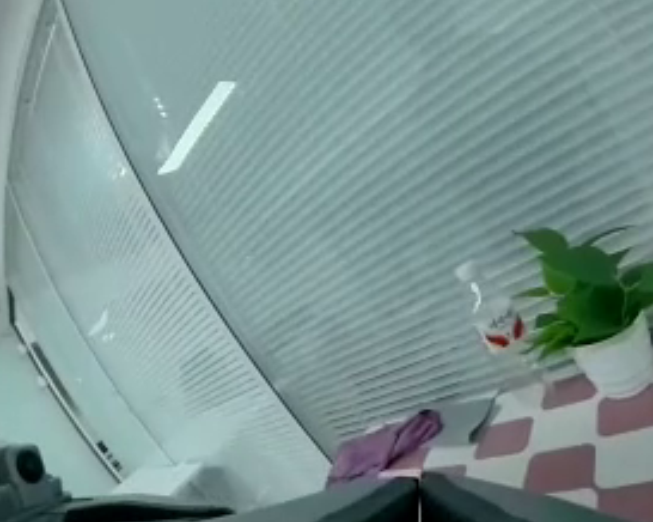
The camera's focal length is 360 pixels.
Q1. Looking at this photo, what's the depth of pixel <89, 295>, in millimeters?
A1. 1395 millimeters

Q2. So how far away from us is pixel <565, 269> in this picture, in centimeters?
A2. 32.8 centimeters

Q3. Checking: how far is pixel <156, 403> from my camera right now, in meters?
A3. 1.379 meters

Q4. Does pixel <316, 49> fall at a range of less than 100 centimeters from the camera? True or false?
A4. true

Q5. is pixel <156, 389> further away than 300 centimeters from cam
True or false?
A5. false

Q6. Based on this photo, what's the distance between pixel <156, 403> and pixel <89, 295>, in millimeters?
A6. 493 millimeters

